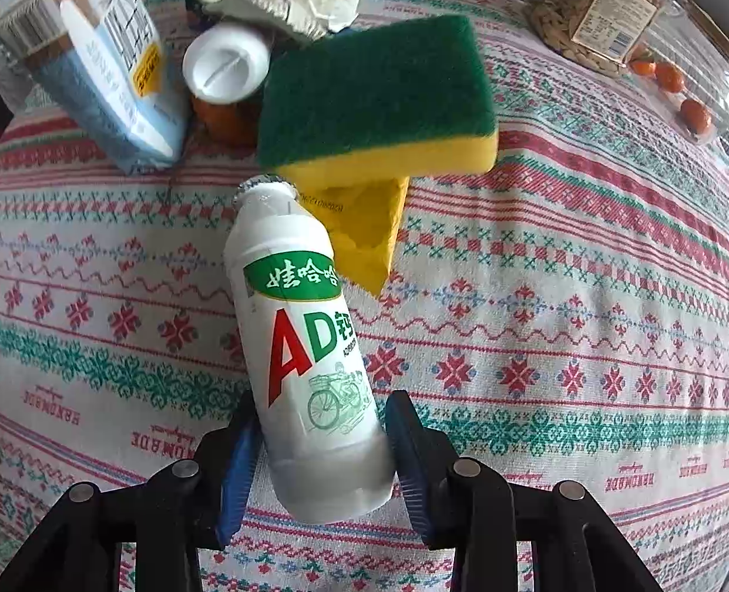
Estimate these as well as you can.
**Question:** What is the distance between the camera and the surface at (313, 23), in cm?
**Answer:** Roughly 12.6 centimetres.

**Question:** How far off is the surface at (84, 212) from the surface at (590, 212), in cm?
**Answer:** I get 27.4 centimetres.

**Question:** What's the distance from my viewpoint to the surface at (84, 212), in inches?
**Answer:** 5.8 inches, roughly.

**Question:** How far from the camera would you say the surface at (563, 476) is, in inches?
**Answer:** 4.9 inches or so.

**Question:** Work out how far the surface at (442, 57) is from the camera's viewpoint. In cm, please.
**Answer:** Roughly 10.3 centimetres.

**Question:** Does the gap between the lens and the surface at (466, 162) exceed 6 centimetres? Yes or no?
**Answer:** yes

